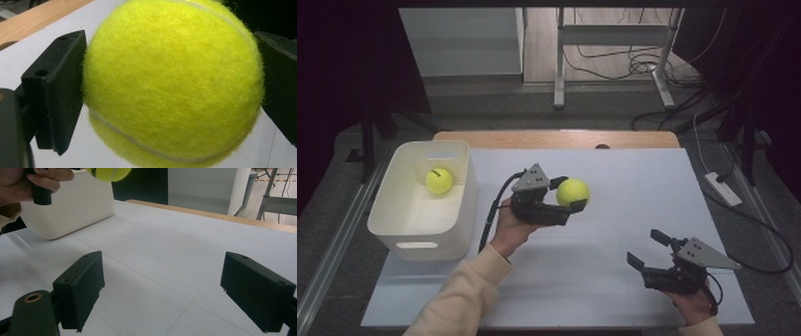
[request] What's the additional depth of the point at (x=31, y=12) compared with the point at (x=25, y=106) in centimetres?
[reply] 42.8 cm
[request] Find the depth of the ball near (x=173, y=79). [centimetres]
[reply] 7.1 cm
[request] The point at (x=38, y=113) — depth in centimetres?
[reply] 7.7 cm
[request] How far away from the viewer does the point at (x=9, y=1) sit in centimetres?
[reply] 176.1 cm
